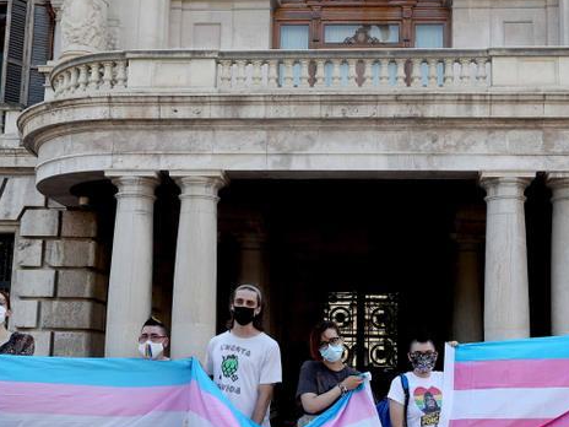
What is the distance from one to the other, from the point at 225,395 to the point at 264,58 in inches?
392

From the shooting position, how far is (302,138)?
15341 mm

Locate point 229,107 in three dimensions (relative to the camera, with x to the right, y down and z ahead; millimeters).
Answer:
(-904, -1776, 15382)

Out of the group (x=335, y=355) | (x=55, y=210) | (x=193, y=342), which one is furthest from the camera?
(x=55, y=210)

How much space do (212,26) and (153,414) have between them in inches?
617

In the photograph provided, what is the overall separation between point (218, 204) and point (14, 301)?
466cm

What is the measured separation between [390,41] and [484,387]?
15.3 m

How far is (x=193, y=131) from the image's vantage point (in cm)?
1555

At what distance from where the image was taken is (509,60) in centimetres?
1521

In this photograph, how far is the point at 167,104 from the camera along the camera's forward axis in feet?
50.8

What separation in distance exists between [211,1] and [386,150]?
322 inches

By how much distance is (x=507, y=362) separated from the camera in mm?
7031

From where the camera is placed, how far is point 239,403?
6544 millimetres

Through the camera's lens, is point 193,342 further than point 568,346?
Yes

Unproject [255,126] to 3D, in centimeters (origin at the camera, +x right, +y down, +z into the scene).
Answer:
(-47, -145, 1543)

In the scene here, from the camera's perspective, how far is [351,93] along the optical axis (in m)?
15.1

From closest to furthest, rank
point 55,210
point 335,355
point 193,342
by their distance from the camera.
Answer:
1. point 335,355
2. point 193,342
3. point 55,210

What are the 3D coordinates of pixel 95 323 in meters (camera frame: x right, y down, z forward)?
(-3.93, 2.29, 19.02)

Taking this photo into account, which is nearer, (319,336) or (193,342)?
(319,336)

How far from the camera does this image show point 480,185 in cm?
1535

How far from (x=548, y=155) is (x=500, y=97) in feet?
4.08

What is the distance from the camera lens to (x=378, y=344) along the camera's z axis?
2138cm

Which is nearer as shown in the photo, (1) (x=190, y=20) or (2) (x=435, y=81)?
(2) (x=435, y=81)
